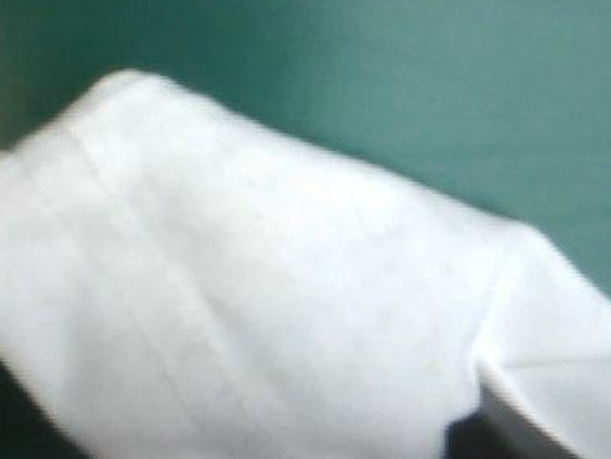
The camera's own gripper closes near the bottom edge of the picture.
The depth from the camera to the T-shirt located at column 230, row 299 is 11 centimetres.
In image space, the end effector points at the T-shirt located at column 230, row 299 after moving up.
